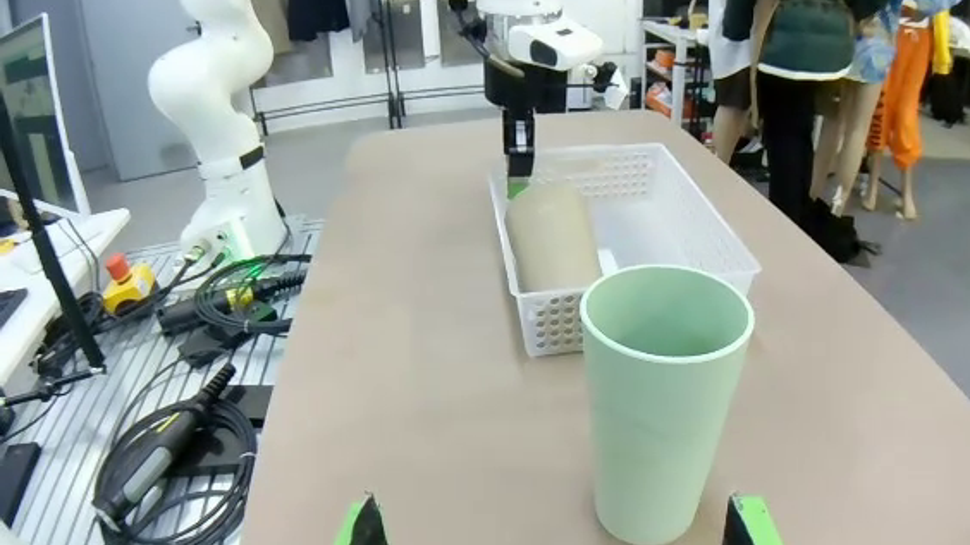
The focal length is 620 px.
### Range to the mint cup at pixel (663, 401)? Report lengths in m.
0.289 m

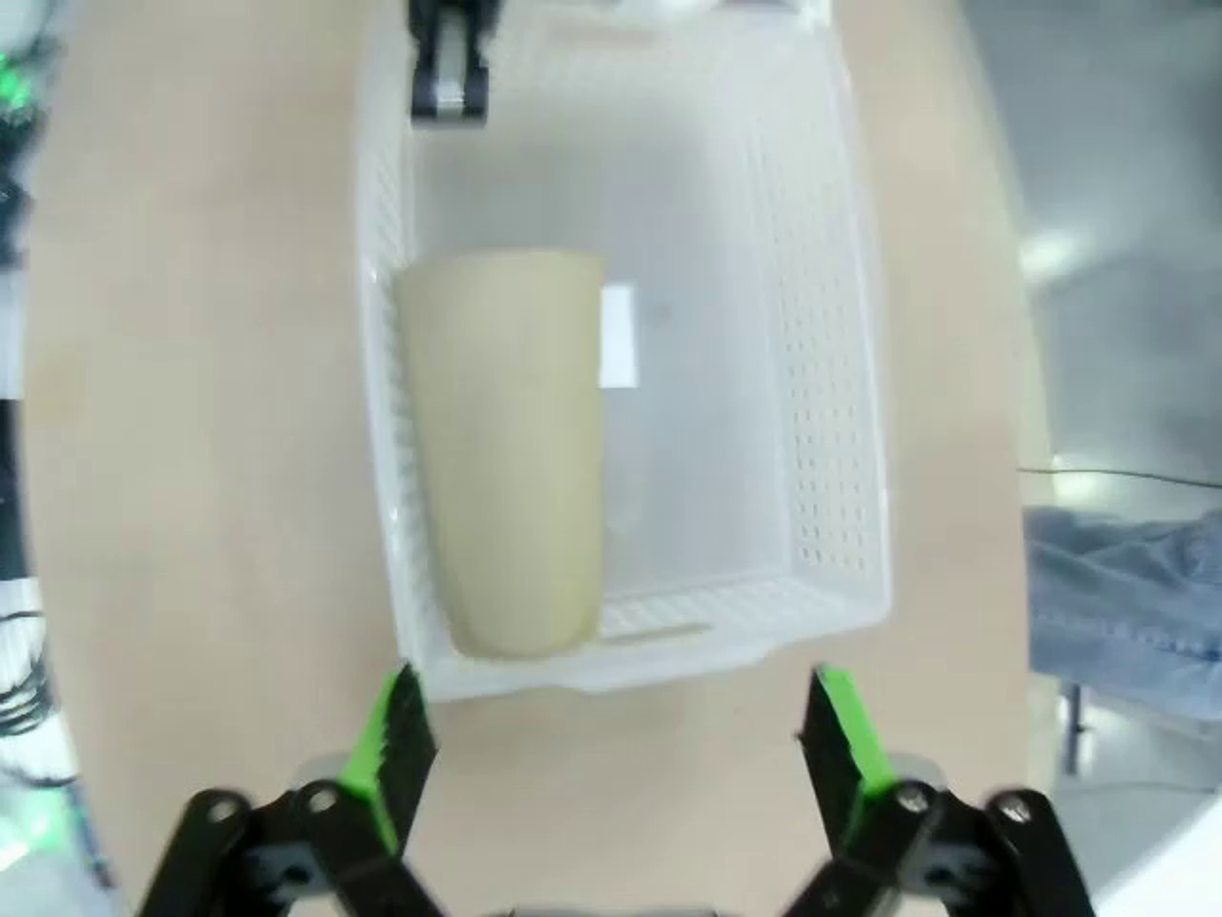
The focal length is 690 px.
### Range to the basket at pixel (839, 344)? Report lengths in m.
0.309 m

